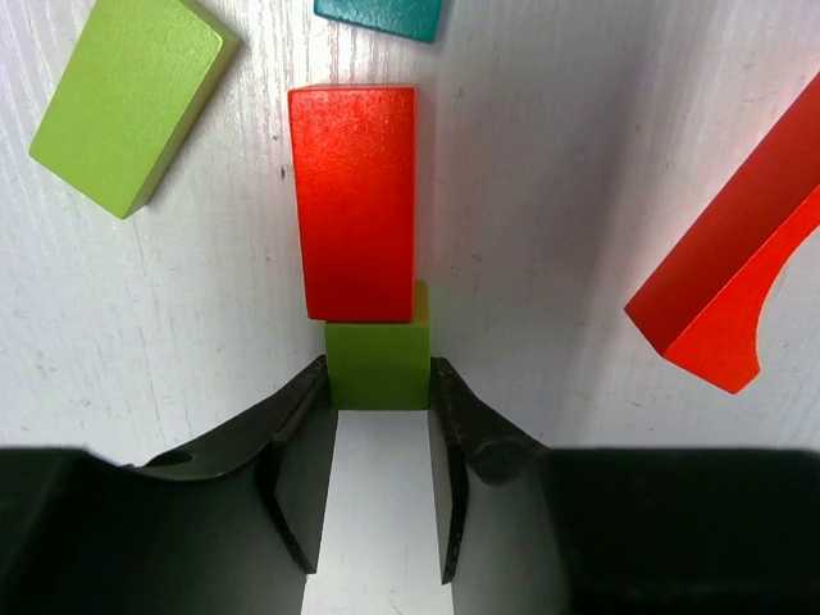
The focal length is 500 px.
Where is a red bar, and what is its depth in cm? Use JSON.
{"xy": [351, 133], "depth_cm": 9.7}
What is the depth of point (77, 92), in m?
0.107
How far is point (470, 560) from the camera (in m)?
0.081
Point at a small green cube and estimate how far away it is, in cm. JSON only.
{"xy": [377, 361], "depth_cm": 12.2}
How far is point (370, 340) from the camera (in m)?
0.120
